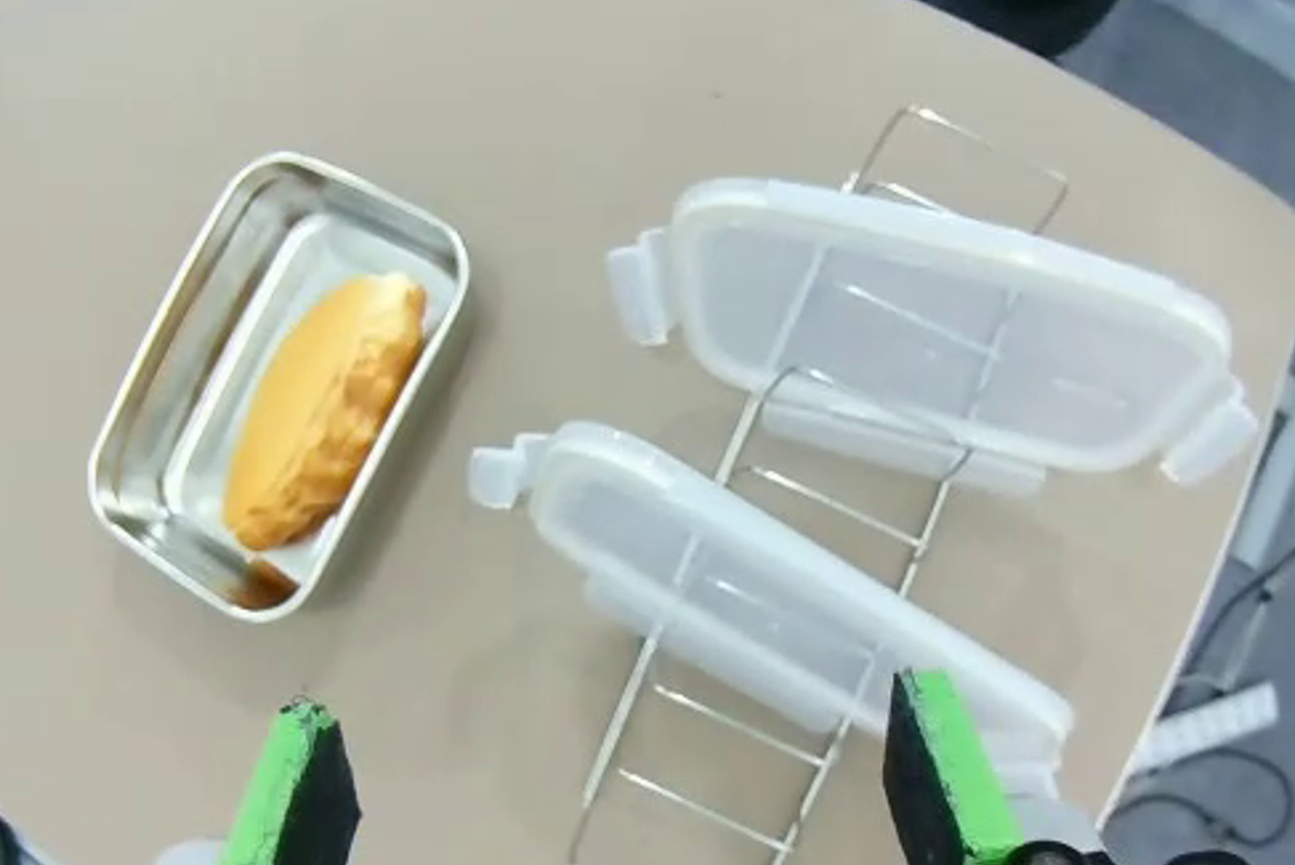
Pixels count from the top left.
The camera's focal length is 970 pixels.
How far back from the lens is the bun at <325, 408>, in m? 0.40 m or so.
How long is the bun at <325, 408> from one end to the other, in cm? My estimate is 14 cm.
